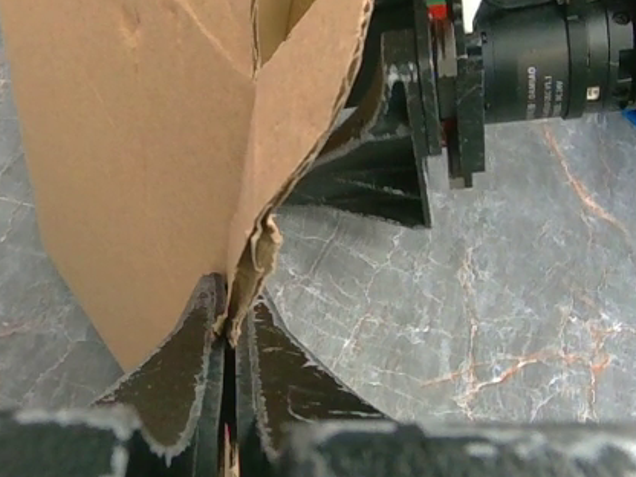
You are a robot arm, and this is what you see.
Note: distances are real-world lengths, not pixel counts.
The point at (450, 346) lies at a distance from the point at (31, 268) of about 20.6 centimeters.
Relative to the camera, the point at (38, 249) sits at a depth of 30.0 centimeters.
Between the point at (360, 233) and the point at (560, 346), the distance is 11.7 centimeters.
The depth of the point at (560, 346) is 35.8 centimeters.
